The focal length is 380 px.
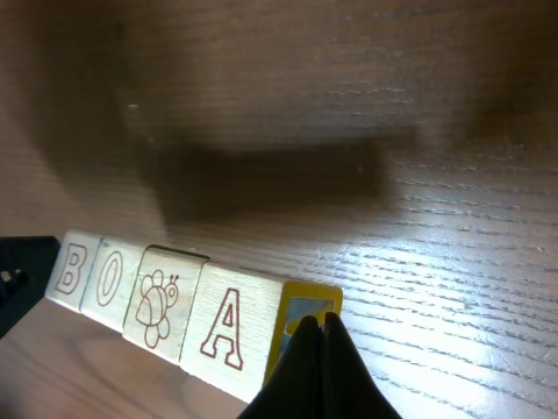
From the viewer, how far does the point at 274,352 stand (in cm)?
9.5

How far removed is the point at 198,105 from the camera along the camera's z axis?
16.8 cm

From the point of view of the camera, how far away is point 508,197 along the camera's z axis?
11.6 centimetres

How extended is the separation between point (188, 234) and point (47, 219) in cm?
11.9

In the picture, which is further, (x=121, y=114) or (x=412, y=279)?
(x=121, y=114)

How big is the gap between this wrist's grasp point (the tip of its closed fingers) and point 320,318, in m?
0.01

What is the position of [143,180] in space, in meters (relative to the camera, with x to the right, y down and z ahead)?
(-0.068, -0.015, 0.198)

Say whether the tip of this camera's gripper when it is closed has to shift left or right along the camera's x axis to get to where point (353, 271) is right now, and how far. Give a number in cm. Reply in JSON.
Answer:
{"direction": "right", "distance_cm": 2.3}

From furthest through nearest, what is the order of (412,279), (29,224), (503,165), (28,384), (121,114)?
1. (28,384)
2. (29,224)
3. (121,114)
4. (412,279)
5. (503,165)

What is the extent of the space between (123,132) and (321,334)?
0.517ft

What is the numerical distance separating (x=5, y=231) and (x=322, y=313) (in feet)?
0.89

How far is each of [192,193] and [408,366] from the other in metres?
0.12

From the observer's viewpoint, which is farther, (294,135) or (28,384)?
(28,384)

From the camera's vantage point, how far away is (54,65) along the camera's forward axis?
208 mm

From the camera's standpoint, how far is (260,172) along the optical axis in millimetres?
161

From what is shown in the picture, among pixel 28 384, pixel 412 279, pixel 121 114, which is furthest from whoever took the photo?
pixel 28 384

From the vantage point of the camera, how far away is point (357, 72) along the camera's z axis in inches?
5.11

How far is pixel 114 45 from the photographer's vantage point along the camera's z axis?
183 mm

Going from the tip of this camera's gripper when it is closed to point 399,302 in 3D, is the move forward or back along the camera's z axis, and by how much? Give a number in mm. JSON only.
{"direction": "forward", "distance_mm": 52}

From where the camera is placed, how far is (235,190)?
0.17 meters

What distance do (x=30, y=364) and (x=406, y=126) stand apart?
0.35 m

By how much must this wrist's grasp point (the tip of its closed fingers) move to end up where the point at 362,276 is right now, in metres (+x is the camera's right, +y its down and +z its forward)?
(0.026, -0.007, 0.056)

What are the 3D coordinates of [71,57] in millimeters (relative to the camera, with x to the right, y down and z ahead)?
(-105, -77, 199)

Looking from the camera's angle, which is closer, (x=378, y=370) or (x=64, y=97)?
(x=378, y=370)

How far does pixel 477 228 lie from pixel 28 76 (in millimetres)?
243

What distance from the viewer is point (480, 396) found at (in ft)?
0.46

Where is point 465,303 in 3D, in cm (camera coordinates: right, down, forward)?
(6.8, 3.4, 13.3)
